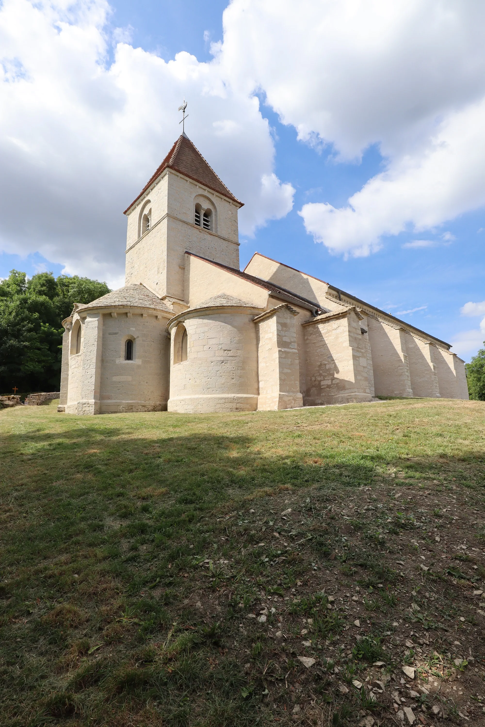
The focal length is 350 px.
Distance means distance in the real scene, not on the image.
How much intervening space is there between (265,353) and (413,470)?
9.89 metres

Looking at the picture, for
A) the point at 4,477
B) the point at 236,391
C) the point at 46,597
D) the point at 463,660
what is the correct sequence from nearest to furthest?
the point at 463,660 → the point at 46,597 → the point at 4,477 → the point at 236,391

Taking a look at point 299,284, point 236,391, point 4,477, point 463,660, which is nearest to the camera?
point 463,660

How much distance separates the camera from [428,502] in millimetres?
4277

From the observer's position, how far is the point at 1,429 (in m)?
11.4

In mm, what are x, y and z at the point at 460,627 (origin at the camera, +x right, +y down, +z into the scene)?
(1586, 1919, 2516)

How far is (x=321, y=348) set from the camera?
55.2 ft

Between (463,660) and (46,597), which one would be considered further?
(46,597)

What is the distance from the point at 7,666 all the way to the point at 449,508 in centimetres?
443

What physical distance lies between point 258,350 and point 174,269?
8.94 m

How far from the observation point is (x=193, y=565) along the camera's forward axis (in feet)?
10.9

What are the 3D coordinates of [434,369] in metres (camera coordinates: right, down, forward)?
(12.61, 0.41, 22.70)

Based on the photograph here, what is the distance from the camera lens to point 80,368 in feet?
58.1

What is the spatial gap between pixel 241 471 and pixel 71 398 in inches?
593

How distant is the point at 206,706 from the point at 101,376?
1635cm

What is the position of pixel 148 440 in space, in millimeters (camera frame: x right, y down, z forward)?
(-2298, 1894, 8492)

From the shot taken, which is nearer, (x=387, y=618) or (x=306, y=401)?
(x=387, y=618)

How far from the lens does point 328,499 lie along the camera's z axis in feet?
14.6

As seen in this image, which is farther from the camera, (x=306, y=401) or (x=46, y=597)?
(x=306, y=401)

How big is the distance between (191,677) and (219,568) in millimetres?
1050

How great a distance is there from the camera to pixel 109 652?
2410 millimetres

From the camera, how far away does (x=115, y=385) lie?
16875 mm

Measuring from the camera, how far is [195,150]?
26.3 m
